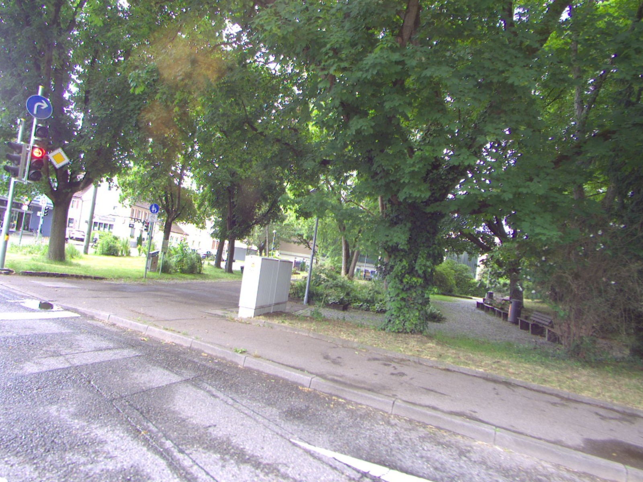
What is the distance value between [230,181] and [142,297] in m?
14.4

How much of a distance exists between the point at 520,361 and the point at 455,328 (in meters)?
5.57

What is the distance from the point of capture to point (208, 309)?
9.65 metres

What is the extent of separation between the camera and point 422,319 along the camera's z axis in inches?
345

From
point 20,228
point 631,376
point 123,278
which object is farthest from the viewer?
point 20,228

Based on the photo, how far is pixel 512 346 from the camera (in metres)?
10.0

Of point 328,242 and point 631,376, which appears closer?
point 631,376

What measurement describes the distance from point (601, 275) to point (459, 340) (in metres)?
3.22

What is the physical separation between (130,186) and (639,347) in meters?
26.7

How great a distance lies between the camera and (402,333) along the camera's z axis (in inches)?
346

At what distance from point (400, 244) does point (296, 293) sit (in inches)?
269

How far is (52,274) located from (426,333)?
10.6 meters

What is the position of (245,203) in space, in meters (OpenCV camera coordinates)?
(-4.95, -2.34, 25.40)

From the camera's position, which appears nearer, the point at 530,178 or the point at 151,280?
the point at 530,178

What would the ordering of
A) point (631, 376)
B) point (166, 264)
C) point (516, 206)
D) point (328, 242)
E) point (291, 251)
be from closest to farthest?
1. point (516, 206)
2. point (631, 376)
3. point (166, 264)
4. point (328, 242)
5. point (291, 251)

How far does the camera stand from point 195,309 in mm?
9323

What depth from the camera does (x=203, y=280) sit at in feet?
62.4

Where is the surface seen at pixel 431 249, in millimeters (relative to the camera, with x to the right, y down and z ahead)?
(2322, 176, 8607)

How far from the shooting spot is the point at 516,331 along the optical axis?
15.4 metres

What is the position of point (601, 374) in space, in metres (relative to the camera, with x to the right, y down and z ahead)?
(5.14, 2.38, 7.59)

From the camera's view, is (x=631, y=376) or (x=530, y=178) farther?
(x=631, y=376)

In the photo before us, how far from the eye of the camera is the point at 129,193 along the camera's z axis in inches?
1039

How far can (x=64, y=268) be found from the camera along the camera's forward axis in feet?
46.1
